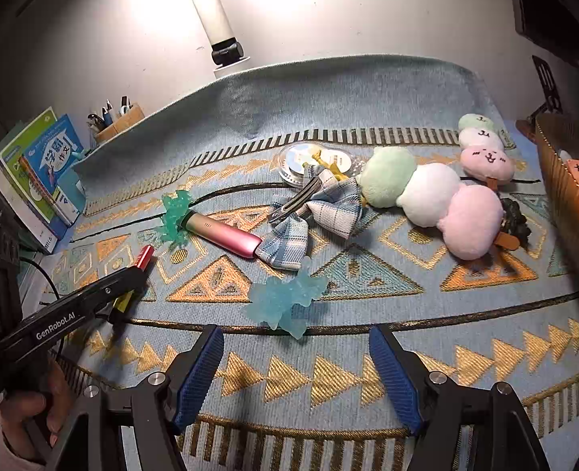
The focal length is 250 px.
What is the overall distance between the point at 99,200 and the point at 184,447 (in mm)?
434

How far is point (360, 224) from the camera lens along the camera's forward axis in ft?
0.586

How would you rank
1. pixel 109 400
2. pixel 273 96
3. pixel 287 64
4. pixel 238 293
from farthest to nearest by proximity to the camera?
pixel 273 96 > pixel 287 64 > pixel 238 293 > pixel 109 400

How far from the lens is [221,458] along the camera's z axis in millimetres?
93

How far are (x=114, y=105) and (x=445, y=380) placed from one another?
0.527m

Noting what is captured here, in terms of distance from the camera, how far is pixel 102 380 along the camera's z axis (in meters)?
0.140

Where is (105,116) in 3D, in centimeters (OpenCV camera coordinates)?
(-27.5, -19.0, 26.5)

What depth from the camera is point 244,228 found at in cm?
20.7

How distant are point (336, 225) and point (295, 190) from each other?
7.5 centimetres

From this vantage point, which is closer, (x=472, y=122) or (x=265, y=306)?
(x=265, y=306)

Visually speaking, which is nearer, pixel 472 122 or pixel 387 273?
pixel 387 273

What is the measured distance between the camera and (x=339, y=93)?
24.6 cm

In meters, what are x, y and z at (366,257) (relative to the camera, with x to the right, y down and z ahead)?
(0.051, 0.014, 0.159)

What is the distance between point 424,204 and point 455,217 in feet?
0.077

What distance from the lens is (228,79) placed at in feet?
0.745

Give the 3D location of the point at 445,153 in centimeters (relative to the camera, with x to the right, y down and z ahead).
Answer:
(16.1, -9.0, 21.1)

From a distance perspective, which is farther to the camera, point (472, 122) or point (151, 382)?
point (472, 122)

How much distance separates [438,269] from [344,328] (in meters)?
0.073

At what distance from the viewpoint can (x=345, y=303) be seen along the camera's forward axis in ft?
0.463

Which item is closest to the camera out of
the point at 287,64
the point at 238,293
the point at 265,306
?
the point at 265,306

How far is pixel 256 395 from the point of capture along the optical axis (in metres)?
0.116

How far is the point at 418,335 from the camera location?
116 millimetres

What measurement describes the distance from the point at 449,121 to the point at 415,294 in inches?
9.09
